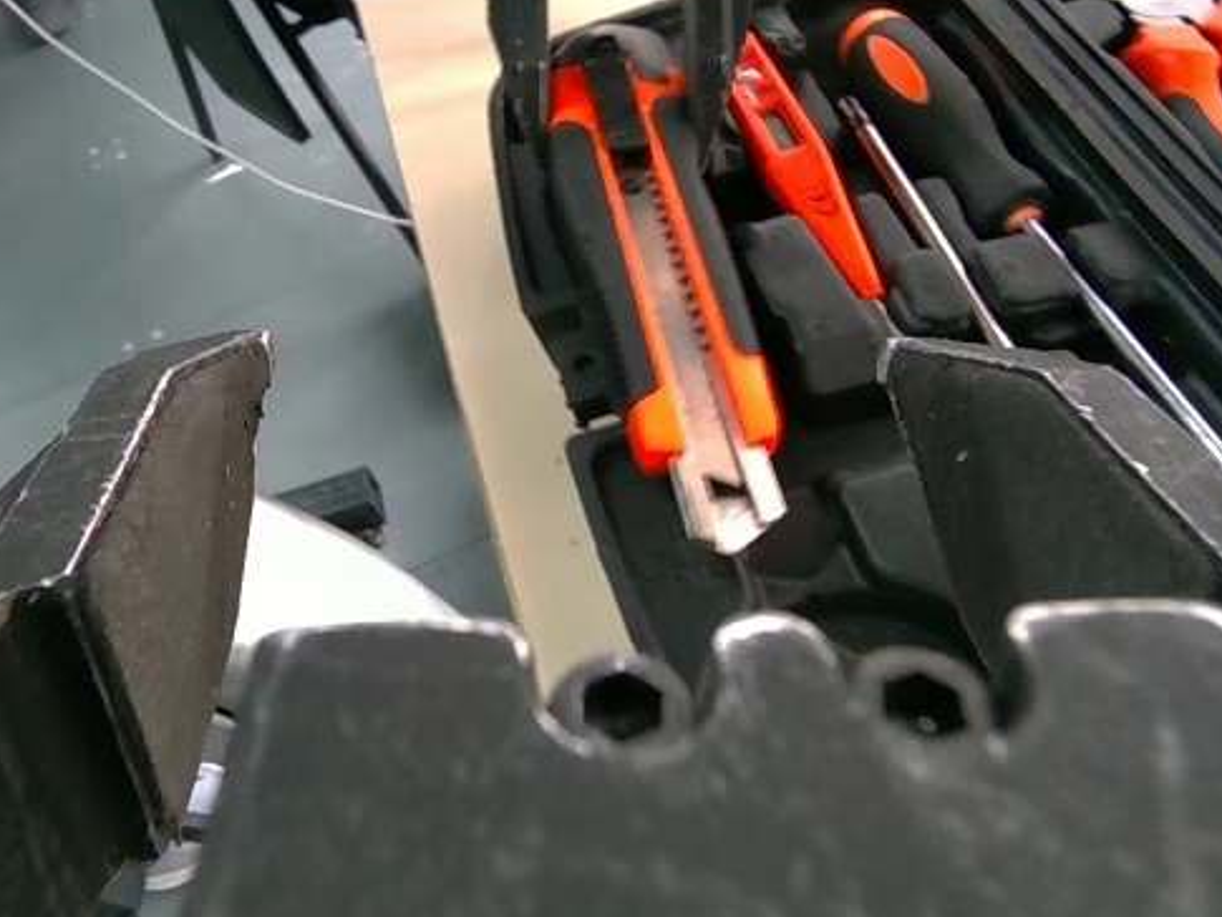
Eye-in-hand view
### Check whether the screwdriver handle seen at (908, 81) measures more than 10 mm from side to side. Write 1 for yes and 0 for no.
1

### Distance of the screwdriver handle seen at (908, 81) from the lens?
About 0.263 m.

